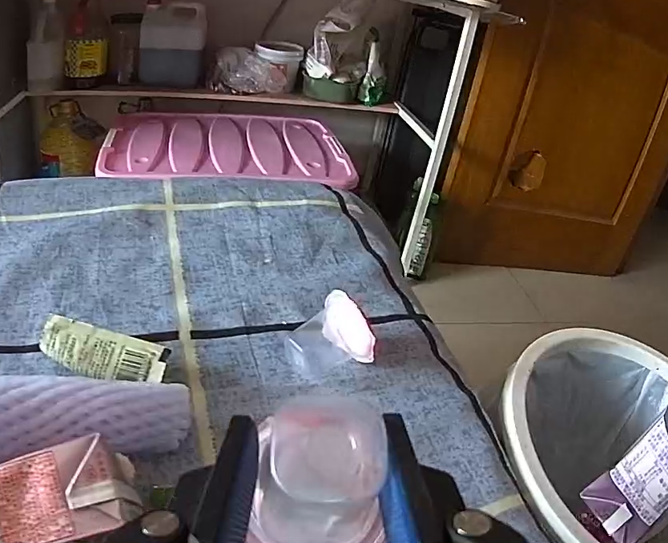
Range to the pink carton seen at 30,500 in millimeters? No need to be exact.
137 millimeters
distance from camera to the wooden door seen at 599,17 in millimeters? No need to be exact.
1014 millimeters
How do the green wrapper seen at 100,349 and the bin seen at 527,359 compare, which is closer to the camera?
the green wrapper
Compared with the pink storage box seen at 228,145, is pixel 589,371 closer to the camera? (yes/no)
yes
